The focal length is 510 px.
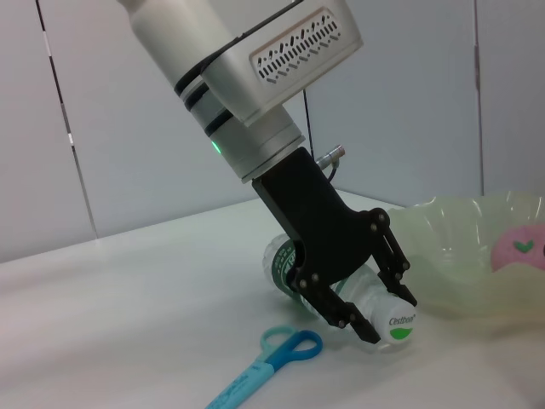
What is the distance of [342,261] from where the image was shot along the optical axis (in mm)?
355

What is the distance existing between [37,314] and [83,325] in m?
0.08

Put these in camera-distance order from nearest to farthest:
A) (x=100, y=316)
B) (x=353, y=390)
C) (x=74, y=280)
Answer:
(x=353, y=390) → (x=100, y=316) → (x=74, y=280)

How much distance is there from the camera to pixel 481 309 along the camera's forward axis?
412 millimetres

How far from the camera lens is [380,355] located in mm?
389

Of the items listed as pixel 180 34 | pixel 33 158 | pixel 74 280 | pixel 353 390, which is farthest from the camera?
pixel 33 158

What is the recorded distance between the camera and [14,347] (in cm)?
49.2

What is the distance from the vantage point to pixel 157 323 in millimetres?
496

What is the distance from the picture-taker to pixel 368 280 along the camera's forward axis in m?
0.40

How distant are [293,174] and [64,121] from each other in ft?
1.83

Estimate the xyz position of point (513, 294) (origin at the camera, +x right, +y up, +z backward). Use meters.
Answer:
(0.175, -0.066, -0.388)

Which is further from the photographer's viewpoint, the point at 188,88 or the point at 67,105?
the point at 67,105

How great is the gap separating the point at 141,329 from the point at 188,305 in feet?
0.18

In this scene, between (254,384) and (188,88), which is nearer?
(188,88)

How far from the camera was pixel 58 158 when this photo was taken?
789mm

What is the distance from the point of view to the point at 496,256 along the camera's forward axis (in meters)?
0.46

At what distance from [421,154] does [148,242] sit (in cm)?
40.6

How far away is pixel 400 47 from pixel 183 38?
43.4 centimetres

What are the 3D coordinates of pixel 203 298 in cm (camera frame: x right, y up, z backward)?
(-7.8, -9.7, -53.7)

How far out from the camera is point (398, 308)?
1.223 ft

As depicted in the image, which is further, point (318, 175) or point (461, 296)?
point (461, 296)

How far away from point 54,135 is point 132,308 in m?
0.37

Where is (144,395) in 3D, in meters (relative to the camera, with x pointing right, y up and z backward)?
(-0.099, -0.140, -0.383)
